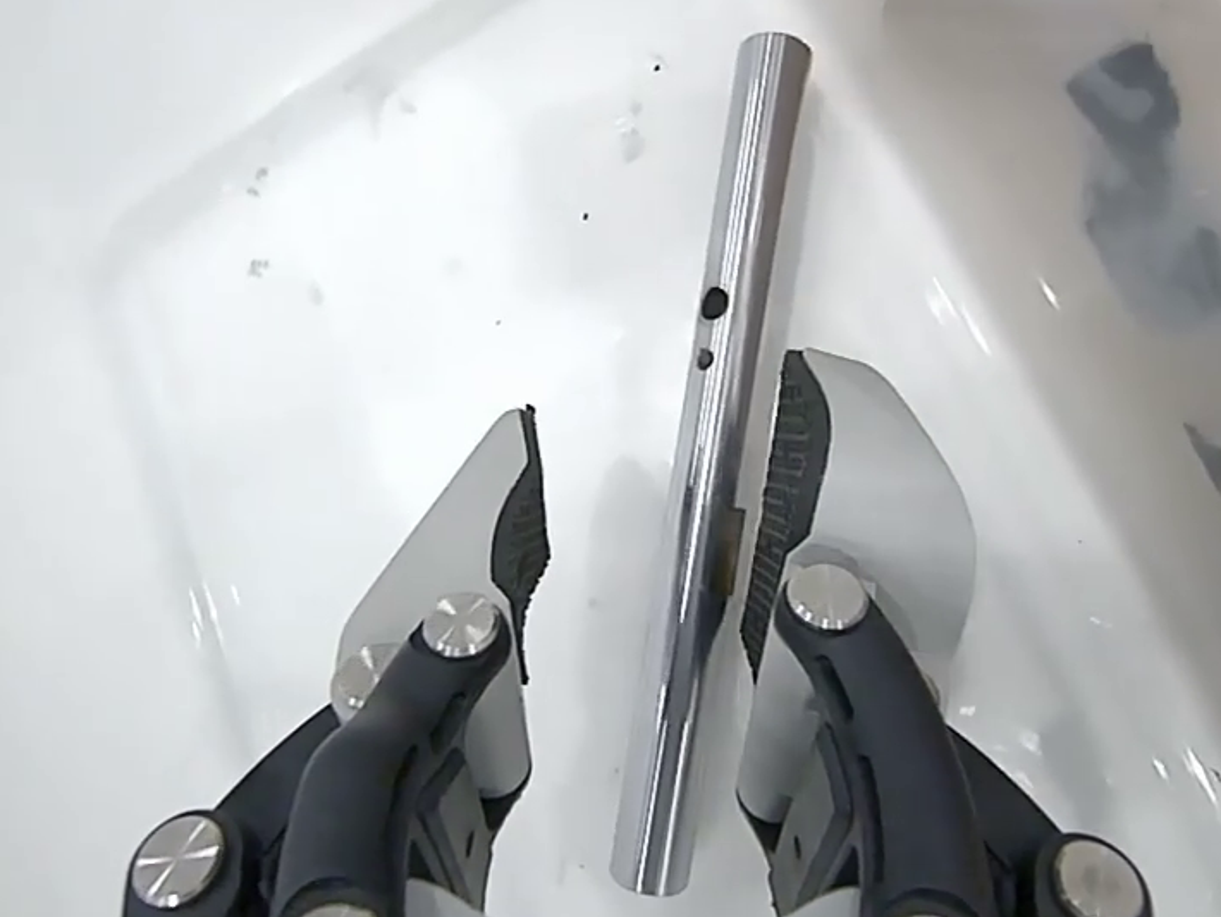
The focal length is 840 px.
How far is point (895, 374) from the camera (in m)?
0.147
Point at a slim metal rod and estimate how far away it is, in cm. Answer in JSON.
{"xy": [654, 836], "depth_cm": 13.6}
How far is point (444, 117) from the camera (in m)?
0.182
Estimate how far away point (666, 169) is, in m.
0.165
